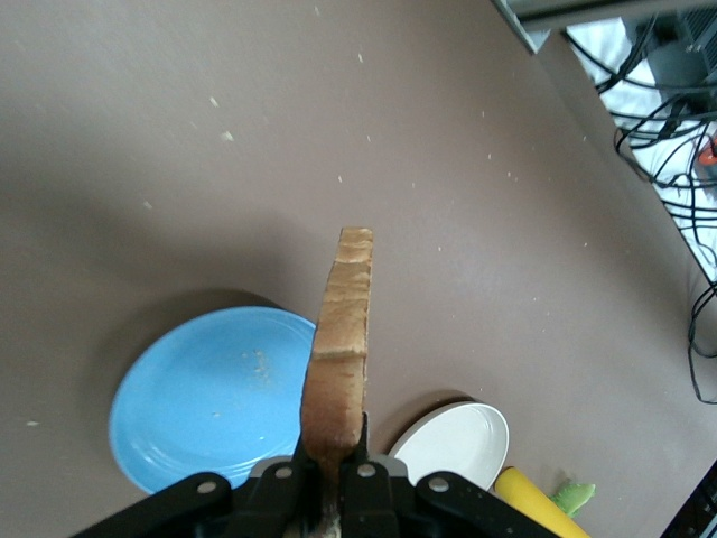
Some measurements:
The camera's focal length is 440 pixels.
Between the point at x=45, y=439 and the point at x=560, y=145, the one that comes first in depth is the point at x=45, y=439.
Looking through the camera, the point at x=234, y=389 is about 39.4 centimetres away.
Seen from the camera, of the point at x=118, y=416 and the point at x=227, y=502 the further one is the point at x=118, y=416.
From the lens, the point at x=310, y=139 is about 35.1 centimetres away.
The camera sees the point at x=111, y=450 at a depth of 36.5 centimetres.
